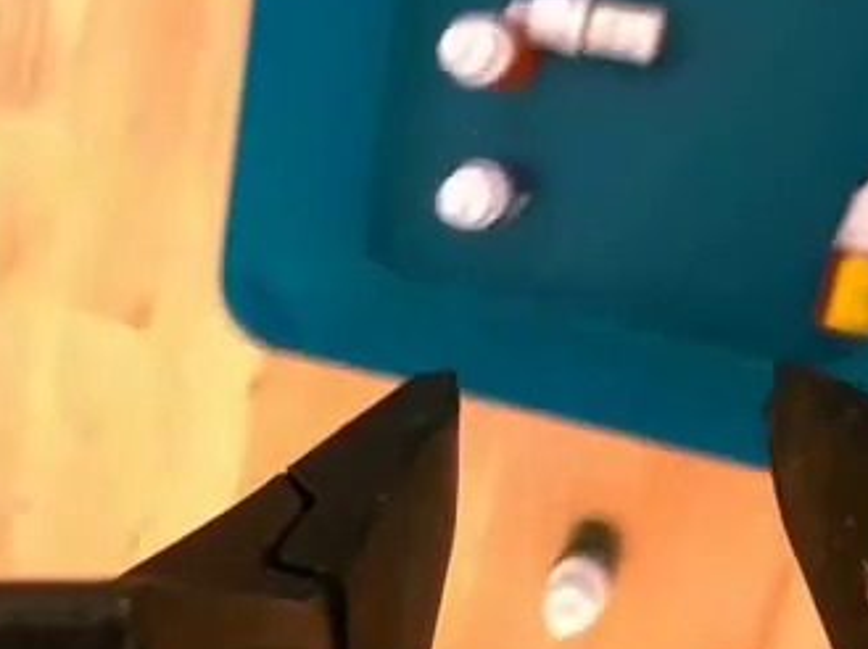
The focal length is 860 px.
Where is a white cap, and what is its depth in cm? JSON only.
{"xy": [476, 43], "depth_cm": 23.5}
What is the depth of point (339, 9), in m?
0.25
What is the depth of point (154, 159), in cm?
30.1
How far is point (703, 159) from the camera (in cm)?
25.7
